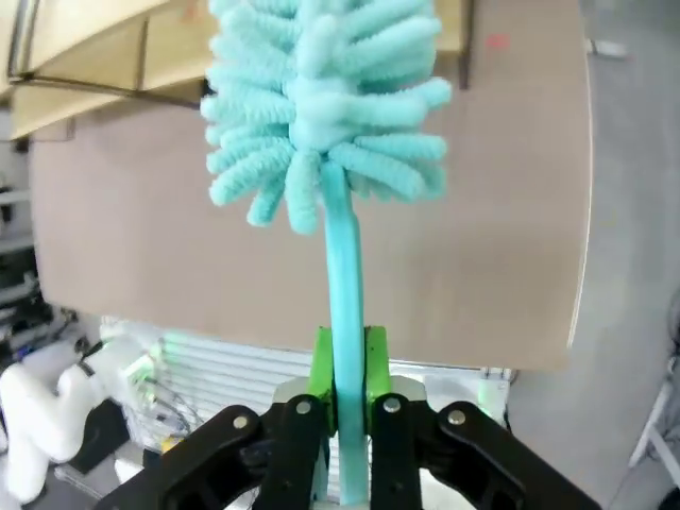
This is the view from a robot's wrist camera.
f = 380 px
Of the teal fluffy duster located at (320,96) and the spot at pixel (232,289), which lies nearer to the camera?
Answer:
teal fluffy duster located at (320,96)
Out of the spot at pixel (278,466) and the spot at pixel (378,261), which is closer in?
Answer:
spot at pixel (278,466)
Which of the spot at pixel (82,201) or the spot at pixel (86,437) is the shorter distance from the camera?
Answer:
spot at pixel (82,201)
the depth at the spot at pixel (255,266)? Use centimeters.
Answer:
60.6
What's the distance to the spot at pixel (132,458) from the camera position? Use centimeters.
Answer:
209.8
